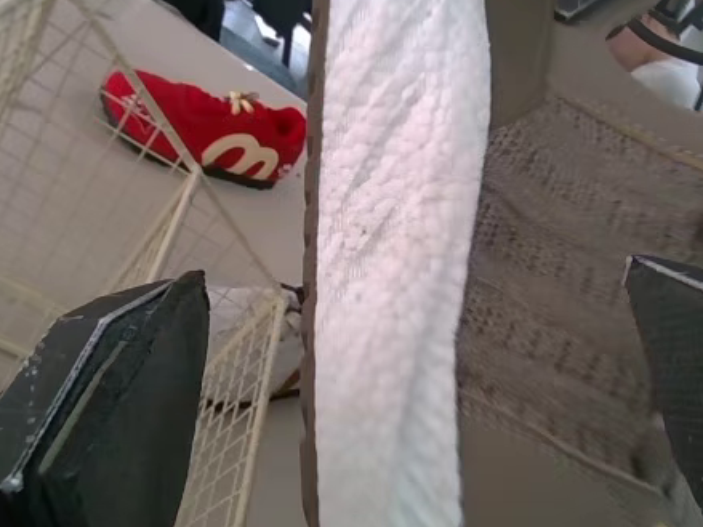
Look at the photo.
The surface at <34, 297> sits 0.342 meters from the camera.
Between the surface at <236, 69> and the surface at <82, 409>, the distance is 0.654 meters.
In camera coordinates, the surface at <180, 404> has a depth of 0.085 meters.
